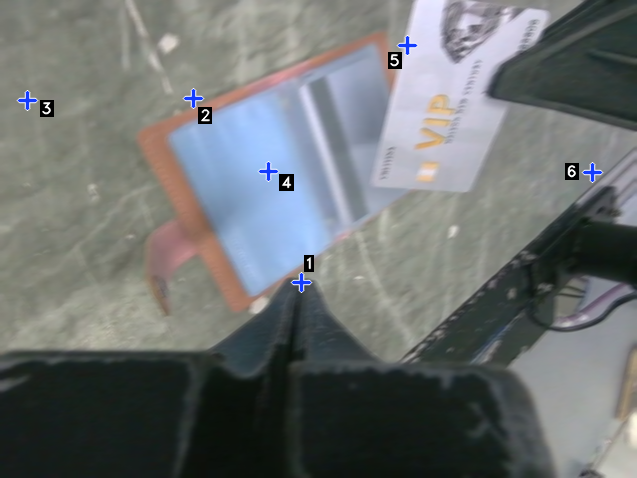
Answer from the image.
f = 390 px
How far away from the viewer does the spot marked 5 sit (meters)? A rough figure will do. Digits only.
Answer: 0.15
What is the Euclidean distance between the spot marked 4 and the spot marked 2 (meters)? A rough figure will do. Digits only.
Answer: 0.05
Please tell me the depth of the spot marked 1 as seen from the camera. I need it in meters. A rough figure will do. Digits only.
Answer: 0.14
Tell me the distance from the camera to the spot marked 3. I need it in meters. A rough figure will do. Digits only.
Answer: 0.15
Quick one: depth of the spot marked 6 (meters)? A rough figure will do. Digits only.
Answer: 0.46
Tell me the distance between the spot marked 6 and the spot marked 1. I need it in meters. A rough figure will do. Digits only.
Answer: 0.47
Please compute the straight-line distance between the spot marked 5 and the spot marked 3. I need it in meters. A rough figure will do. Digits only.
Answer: 0.15
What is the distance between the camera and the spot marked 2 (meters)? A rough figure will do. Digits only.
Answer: 0.19
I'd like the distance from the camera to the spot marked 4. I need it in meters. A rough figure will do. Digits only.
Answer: 0.21
